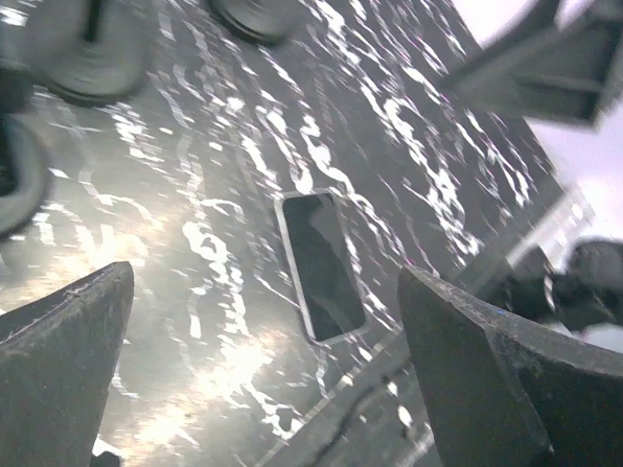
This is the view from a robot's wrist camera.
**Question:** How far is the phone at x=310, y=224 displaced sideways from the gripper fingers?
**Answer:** 4.3 centimetres to the right

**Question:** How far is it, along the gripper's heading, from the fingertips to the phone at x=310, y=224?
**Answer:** about 21.7 centimetres

